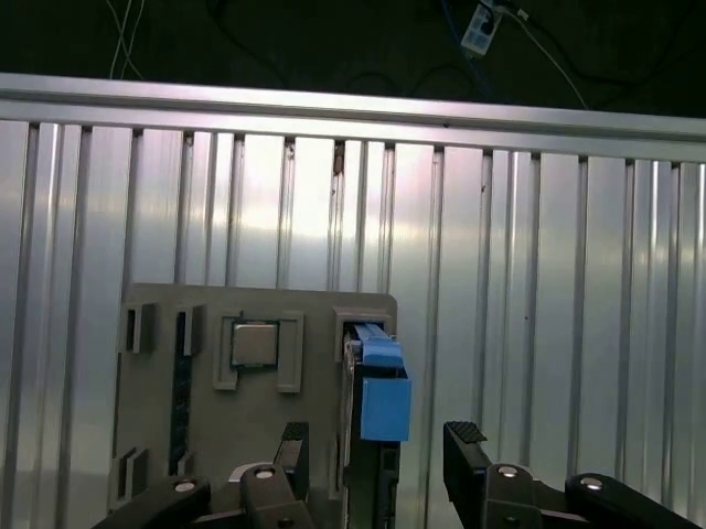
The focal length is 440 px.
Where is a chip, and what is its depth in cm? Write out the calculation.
Pixel: (254, 345)
Edges: (232, 344), (277, 344)
Size in the image = 277 − 232 = 45 px
Real size ≈ 3.3 cm
Depth = focal length × real size ÷ size in the image = 440 × 3.3 ÷ 45 = 32.3 cm
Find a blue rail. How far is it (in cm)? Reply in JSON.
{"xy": [383, 397], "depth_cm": 18.5}
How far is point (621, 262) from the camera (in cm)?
35.7
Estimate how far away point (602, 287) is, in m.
0.356
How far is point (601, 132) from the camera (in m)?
0.361
